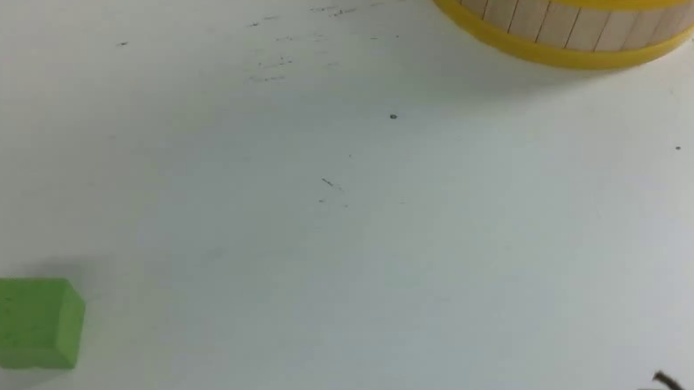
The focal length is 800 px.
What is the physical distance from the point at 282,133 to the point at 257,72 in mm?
48

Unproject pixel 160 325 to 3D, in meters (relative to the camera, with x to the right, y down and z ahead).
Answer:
(-0.096, 0.068, 0.418)

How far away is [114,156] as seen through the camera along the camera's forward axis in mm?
470

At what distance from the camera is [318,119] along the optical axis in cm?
48.8

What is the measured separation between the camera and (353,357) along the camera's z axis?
1.346 feet

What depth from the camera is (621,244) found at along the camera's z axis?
0.45 metres

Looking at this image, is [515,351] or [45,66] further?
[45,66]

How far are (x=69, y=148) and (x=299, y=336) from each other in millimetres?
175

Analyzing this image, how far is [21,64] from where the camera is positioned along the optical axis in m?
0.50

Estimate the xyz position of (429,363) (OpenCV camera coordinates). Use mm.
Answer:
(43, 88, 409)

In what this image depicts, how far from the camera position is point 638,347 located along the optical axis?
417 mm

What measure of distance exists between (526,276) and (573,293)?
2.7 centimetres

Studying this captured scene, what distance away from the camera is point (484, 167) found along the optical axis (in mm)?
473

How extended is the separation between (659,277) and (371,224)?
166 millimetres

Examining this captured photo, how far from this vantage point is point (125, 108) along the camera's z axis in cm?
48.7

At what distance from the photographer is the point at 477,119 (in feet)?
1.61

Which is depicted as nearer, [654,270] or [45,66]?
[654,270]

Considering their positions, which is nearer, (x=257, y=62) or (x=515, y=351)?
(x=515, y=351)

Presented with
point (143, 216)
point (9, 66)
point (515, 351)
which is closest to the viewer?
point (515, 351)

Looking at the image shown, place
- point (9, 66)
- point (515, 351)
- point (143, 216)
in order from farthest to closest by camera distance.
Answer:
point (9, 66), point (143, 216), point (515, 351)

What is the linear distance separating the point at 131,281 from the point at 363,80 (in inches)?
7.31

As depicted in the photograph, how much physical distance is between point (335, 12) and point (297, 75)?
0.187 feet

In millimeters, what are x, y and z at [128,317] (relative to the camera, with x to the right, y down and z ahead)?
(-113, 64, 420)
